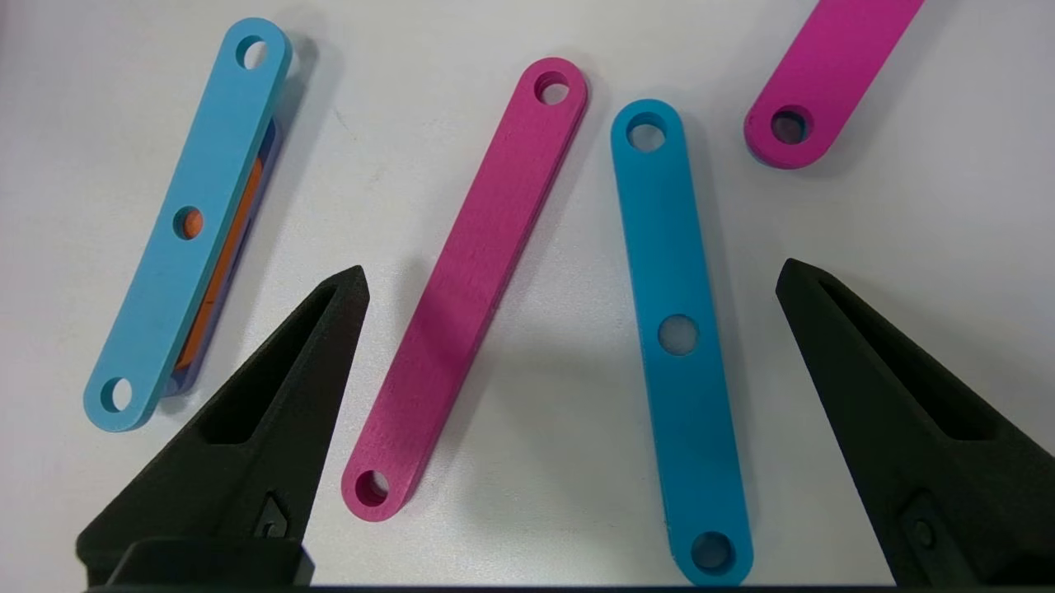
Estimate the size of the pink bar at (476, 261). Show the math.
Real size ≈ 12.7 cm
Opposite edges: (362, 518), (566, 61)
Apparent size = √((566 - 362)² + (518 - 61)²) = 500 px
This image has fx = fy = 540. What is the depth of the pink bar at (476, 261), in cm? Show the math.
Distance from the camera = focal length × real size / apparent size = 540 × 12.7 / 500 = 13.7 cm
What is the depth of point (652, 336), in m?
0.127
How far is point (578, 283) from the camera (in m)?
0.138
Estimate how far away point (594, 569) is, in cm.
13.1
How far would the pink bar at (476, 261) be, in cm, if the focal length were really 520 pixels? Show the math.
Distance from the camera = focal length × real size / apparent size = 520 × 12.7 / 500 = 13.2 cm
